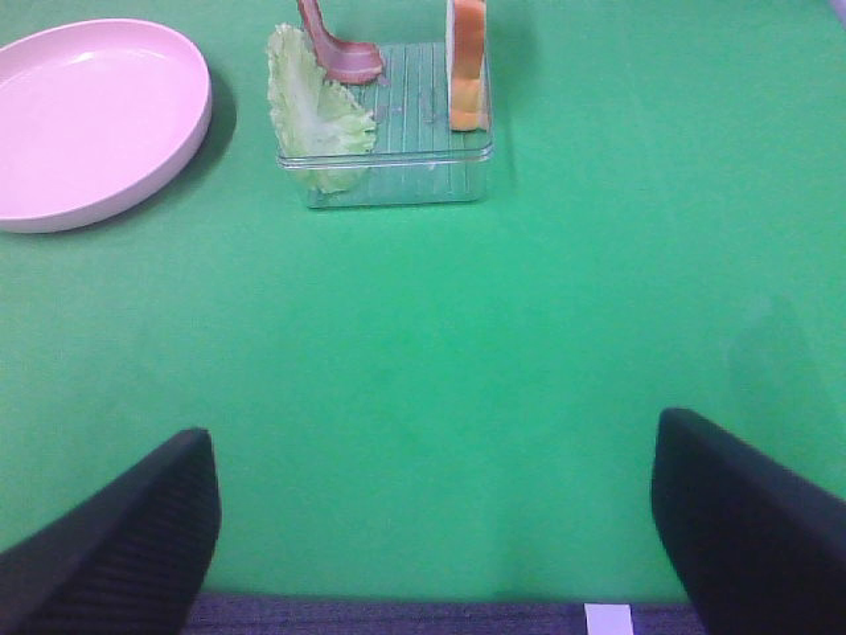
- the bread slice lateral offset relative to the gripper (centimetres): right 3
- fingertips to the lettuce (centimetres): 38
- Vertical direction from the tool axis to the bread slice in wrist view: up
